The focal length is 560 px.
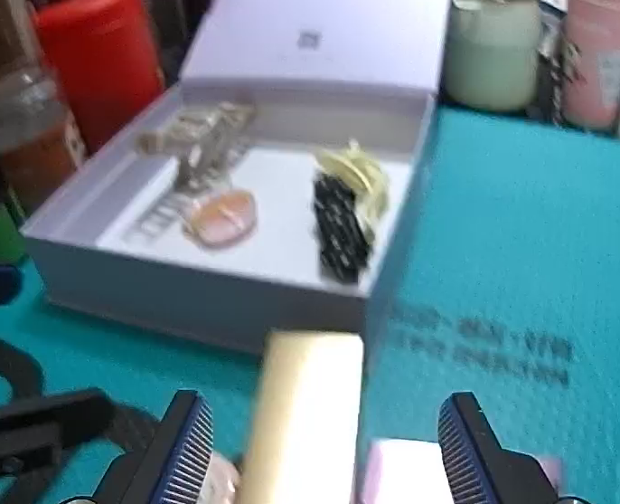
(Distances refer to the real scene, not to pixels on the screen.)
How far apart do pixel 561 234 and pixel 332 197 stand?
0.527ft

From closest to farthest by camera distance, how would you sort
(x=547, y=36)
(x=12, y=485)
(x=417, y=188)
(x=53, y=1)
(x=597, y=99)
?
(x=12, y=485), (x=417, y=188), (x=53, y=1), (x=597, y=99), (x=547, y=36)

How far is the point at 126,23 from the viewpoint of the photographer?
1.352ft

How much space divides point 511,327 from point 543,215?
0.363 feet

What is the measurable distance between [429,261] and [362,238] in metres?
0.048

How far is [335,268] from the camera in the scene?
1.111ft

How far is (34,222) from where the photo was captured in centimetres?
32.5

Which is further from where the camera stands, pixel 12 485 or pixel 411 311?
pixel 411 311

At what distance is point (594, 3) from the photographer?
1.313ft

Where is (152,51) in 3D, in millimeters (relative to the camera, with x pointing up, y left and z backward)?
(175, 138, -451)

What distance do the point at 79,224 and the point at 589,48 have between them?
0.447 meters

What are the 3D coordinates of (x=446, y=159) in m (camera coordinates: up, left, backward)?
(0.074, -0.109, -0.432)

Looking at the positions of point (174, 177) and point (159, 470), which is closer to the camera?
point (159, 470)

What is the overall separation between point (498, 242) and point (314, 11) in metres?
0.258

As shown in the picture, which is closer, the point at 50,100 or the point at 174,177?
the point at 50,100

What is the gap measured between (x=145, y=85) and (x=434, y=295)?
300 millimetres

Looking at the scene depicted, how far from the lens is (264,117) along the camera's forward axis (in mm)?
466

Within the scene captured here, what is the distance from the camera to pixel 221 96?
465 mm

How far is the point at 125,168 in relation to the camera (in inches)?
16.12

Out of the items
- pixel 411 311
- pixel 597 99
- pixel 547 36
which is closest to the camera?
pixel 411 311

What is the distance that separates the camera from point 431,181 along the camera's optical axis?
0.413m

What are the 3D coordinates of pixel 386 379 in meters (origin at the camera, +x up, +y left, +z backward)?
(-0.066, -0.040, -0.283)

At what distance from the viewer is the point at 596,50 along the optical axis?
1.403 ft
